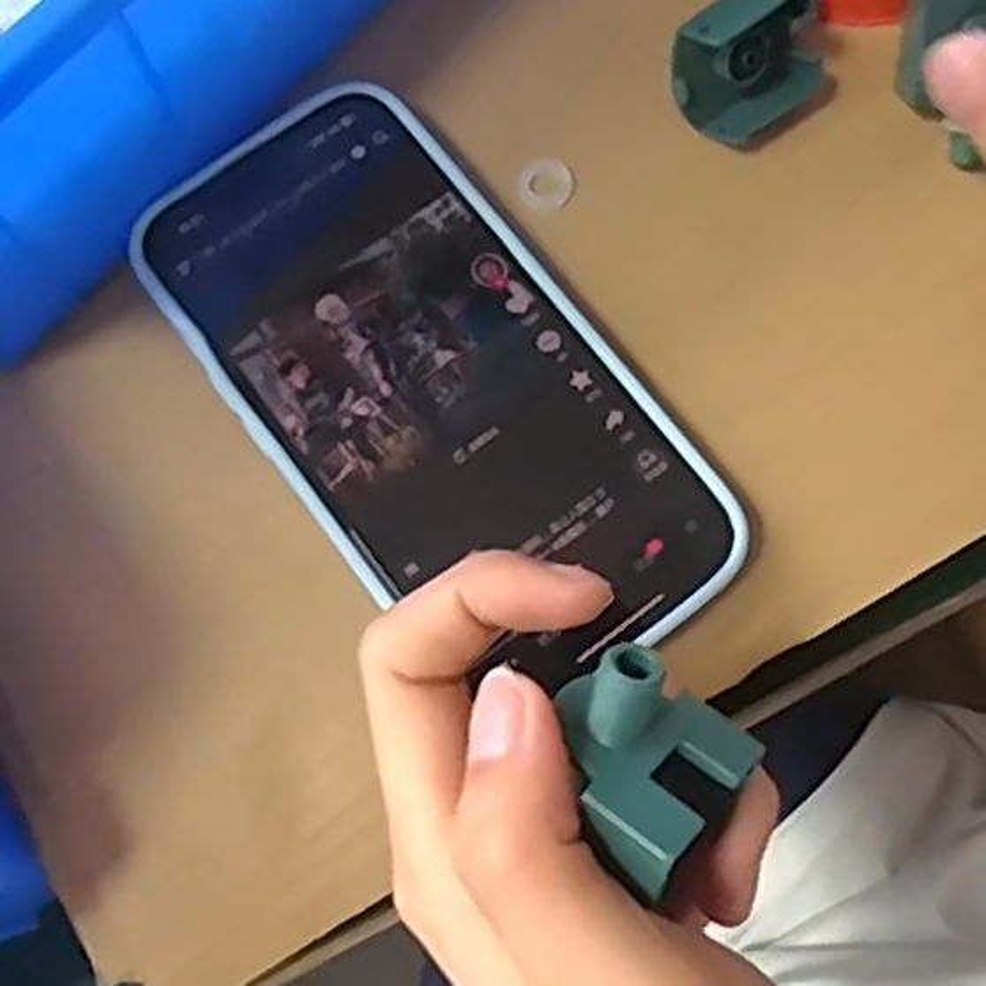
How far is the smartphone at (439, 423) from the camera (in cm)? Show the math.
Edges: (243, 141), (659, 643)
Physical size parallel to the image plane ≈ 14.7 cm
Size in pixels = √((659 − 243)² + (643 − 141)²) = 652 px
Focal length ≈ 1040 px
Depth = focal length × physical size / size in pixels = 1040 × 14.7 / 652 = 23.4 cm
